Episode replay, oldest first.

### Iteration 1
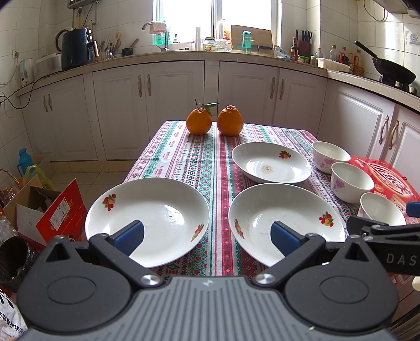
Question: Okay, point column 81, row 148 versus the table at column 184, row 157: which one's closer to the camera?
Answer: The table at column 184, row 157.

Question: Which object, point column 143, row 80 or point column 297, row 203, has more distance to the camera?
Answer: Point column 143, row 80.


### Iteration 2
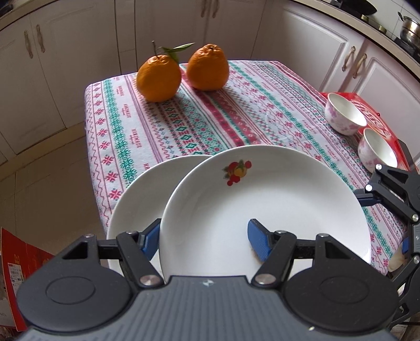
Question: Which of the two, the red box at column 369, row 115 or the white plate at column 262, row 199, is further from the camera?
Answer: The red box.

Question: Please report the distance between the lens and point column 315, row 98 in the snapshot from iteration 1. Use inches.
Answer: 44.1 inches.


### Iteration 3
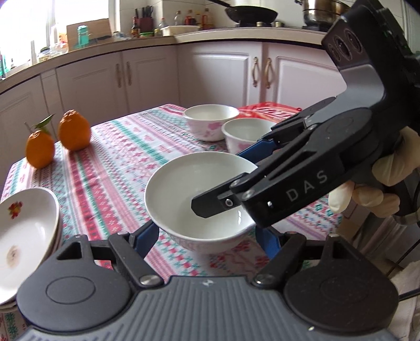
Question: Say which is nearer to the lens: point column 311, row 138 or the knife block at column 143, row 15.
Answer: Point column 311, row 138.

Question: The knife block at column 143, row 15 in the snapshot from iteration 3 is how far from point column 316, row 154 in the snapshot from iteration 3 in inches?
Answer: 67.1 inches.


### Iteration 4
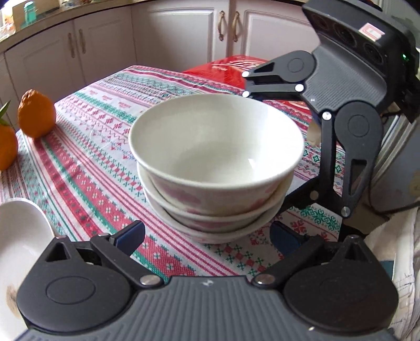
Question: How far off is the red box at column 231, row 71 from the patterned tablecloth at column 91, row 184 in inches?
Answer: 17.5 inches.

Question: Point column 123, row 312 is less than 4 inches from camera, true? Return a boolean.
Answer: True

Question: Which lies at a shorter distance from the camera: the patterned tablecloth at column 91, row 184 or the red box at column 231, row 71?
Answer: The patterned tablecloth.

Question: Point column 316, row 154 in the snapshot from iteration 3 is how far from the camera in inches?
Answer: 3.0 inches.

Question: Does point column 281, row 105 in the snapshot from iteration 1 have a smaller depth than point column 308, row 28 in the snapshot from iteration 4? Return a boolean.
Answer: False

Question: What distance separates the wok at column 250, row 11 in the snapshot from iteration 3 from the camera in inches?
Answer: 29.0 inches.

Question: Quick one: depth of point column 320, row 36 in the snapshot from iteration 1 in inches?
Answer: 40.9 inches.

